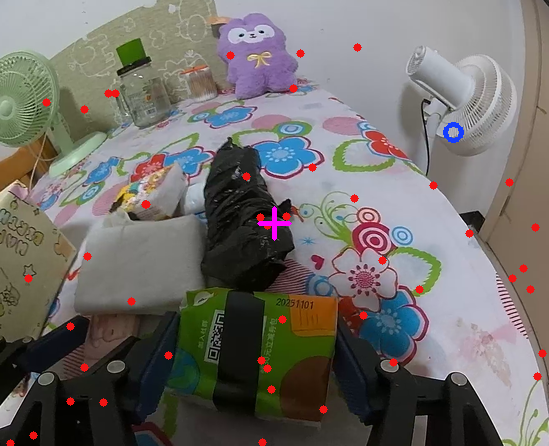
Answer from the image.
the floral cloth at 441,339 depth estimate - 102 mm
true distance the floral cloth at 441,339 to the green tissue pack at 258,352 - 95 mm
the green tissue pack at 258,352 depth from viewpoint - 89 mm
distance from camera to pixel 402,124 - 658 mm
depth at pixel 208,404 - 85 mm
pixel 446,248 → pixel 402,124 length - 661 mm
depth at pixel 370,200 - 183 mm
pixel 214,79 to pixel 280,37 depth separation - 109 mm
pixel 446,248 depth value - 142 mm
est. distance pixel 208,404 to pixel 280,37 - 556 mm
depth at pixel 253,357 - 87 mm
